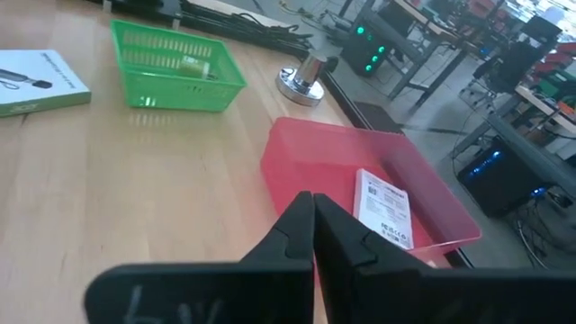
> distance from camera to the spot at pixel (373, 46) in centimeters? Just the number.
339
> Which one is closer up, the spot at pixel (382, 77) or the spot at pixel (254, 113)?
spot at pixel (254, 113)
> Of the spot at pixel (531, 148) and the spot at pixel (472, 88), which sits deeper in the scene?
spot at pixel (472, 88)
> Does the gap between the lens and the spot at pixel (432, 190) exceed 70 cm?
No
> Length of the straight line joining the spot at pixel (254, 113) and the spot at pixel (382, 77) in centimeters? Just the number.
354
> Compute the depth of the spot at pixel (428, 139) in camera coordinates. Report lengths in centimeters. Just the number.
300
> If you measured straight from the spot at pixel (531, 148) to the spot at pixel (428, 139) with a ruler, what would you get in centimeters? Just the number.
85
